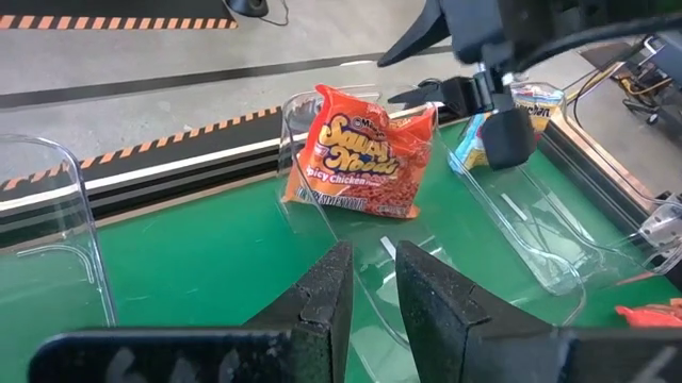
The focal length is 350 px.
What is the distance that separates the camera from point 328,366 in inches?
2.04

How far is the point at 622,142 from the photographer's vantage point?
2628 mm

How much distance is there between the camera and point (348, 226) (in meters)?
0.357

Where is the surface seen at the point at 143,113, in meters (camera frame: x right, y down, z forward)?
(-0.809, -0.330, 1.381)

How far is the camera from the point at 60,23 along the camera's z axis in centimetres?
151.6

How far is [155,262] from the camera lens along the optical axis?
28.0cm

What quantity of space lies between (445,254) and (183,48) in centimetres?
176.5

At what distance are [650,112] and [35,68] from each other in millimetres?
4261

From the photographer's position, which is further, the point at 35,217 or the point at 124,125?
the point at 124,125

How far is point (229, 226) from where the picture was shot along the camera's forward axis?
0.319 meters

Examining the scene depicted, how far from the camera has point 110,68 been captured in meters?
1.463

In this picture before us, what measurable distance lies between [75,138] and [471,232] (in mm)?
1406

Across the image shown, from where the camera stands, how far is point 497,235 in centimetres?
41.6

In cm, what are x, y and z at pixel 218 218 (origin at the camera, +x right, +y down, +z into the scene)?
(-11.6, 2.2, 31.9)

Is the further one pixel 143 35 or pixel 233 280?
pixel 143 35

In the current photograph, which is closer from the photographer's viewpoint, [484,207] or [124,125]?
[484,207]

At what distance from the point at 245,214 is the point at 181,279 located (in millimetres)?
81
